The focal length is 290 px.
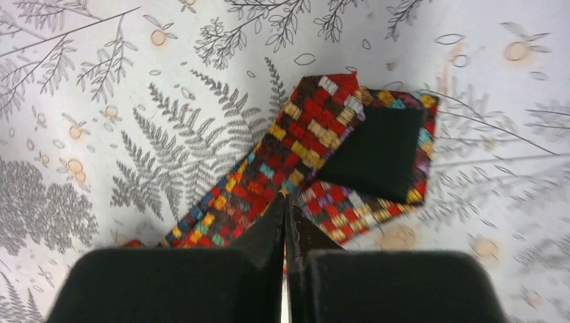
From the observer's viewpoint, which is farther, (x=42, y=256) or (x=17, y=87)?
(x=42, y=256)

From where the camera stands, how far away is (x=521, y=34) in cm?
12.5

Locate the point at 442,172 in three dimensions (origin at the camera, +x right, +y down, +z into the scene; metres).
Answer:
(0.078, 0.004, 0.147)

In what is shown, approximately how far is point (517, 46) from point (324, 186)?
106mm

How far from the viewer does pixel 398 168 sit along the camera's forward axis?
0.457 feet

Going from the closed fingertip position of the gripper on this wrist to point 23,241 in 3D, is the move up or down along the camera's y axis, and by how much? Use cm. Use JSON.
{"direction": "down", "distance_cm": 4.2}

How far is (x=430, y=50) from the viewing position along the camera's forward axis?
134 millimetres

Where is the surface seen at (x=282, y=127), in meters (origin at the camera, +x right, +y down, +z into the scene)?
(-0.003, -0.018, 0.144)

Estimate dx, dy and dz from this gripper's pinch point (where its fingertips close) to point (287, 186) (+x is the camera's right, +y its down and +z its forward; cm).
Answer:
(0.1, -0.7, 0.4)

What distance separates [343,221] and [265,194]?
4.4cm

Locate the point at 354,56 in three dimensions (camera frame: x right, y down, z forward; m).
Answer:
(0.033, -0.053, 0.141)

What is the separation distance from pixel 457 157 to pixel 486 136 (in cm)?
1.6

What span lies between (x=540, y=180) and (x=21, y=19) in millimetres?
300

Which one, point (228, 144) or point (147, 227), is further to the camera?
point (147, 227)

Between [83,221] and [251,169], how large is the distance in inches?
5.57

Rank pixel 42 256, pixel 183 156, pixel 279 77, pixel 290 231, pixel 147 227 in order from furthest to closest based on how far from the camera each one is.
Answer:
1. pixel 42 256
2. pixel 147 227
3. pixel 183 156
4. pixel 279 77
5. pixel 290 231

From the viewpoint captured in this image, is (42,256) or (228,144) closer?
(228,144)

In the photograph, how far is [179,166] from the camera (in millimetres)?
178

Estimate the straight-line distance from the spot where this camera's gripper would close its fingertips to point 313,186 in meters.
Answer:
0.016

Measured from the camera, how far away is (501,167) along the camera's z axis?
140 mm

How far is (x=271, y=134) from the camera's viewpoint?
0.484 ft

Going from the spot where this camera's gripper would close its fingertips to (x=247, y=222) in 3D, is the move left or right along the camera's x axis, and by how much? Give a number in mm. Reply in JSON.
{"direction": "left", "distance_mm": 23}

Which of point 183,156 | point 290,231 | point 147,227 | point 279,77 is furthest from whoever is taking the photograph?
point 147,227

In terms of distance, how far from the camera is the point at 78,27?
168mm

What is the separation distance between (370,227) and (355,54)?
0.088 m

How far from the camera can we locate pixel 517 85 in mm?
130

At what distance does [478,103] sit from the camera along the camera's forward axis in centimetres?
13.5
